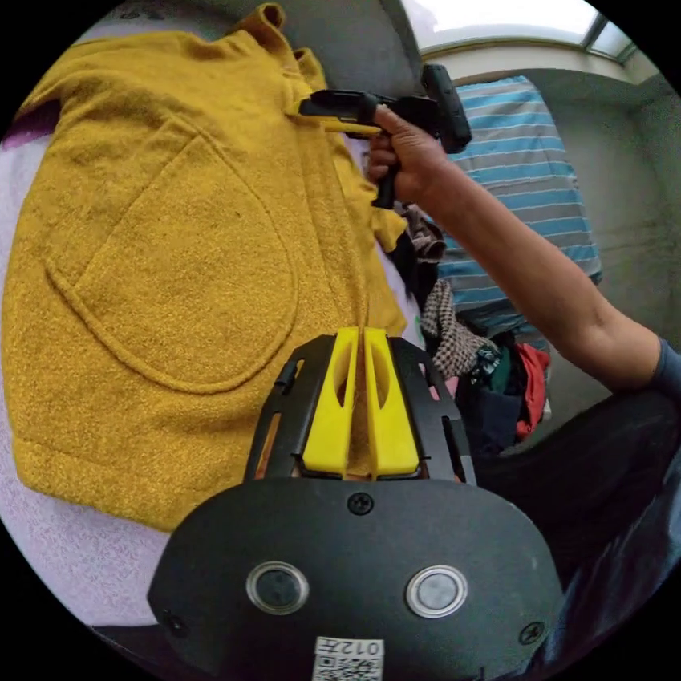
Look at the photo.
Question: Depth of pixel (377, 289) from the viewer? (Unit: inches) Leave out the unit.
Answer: 19.5

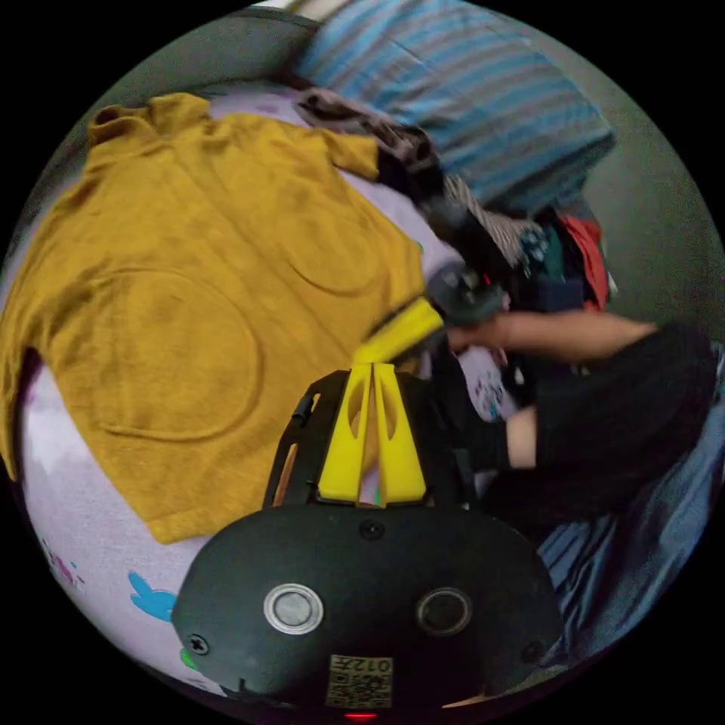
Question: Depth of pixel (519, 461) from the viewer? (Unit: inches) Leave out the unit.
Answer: 11.4

